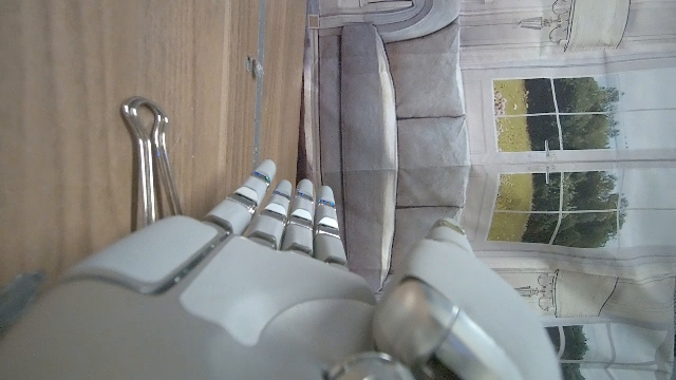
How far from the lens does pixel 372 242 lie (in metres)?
0.556

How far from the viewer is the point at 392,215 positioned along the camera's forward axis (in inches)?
21.54

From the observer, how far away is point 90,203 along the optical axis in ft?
0.318

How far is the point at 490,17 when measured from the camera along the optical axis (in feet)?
1.659

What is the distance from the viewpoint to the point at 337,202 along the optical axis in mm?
539

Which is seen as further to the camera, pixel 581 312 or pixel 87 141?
pixel 581 312

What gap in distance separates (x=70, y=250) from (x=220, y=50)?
0.160 m

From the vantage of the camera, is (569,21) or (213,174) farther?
(569,21)

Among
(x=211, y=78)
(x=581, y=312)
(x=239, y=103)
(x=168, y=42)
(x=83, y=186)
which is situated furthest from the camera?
(x=581, y=312)

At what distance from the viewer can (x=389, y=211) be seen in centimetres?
54.4

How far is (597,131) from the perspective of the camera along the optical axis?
489 mm

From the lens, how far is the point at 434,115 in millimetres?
506

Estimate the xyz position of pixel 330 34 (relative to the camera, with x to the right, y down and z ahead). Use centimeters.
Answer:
(-2.4, -33.9, 52.7)

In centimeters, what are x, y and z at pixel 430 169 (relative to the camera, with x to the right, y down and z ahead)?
(19.2, -5.6, 50.3)

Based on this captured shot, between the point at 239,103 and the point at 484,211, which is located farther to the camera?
the point at 484,211

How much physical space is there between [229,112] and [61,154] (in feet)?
0.441

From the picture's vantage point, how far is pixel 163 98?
132 millimetres

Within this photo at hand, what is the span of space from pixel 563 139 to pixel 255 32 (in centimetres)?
60.8

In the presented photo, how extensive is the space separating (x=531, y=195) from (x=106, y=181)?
0.637 metres

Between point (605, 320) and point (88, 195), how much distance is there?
90.0 cm

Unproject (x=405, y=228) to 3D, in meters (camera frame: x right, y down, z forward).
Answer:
(0.152, 0.067, 0.555)

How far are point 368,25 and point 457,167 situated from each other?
13.65 inches

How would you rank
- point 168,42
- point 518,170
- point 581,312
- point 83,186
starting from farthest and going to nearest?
point 581,312 > point 518,170 > point 168,42 > point 83,186
